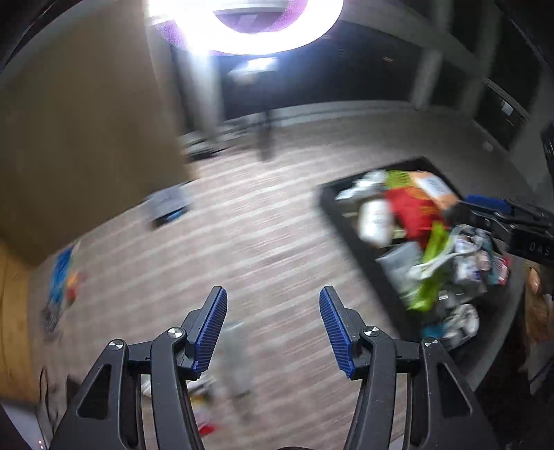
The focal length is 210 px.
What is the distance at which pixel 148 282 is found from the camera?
279 mm

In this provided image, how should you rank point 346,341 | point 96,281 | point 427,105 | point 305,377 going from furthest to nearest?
point 427,105 > point 96,281 > point 305,377 > point 346,341

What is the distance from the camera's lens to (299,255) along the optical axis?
305 millimetres

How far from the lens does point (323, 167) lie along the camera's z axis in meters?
0.41

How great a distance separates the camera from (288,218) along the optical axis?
340 mm

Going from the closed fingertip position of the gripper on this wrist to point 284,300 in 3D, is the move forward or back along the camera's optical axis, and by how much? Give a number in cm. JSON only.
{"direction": "forward", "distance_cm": 14.0}

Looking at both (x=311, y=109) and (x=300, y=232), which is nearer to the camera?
(x=300, y=232)

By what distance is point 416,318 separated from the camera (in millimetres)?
206

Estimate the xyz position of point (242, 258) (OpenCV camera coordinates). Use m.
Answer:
(-0.045, 0.034, 0.302)

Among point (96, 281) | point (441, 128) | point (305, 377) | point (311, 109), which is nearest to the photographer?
point (305, 377)

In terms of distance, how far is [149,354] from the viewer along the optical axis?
63mm

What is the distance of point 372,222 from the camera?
0.28 meters

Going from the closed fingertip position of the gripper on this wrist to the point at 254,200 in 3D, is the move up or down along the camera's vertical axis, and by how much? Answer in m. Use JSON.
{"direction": "up", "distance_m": 0.094}

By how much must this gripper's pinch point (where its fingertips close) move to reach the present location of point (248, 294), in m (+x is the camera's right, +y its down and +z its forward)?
(-0.034, 0.045, 0.144)

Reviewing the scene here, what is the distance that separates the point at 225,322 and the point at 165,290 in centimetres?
10.3

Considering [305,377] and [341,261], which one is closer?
[305,377]

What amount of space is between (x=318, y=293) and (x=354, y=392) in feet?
0.48

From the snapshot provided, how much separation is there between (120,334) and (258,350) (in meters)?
0.21

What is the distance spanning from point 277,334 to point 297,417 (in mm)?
117

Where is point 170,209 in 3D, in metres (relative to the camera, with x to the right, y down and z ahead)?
(-0.177, -0.044, 0.334)

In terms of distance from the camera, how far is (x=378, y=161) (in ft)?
1.41

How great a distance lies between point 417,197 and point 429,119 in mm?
715

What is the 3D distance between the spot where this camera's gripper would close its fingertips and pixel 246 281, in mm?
161

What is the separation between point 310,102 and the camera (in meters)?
0.54

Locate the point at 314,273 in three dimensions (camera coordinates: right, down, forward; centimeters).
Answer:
(5.7, 5.3, 29.0)

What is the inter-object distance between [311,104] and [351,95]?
168 millimetres

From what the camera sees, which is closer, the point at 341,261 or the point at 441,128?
the point at 341,261
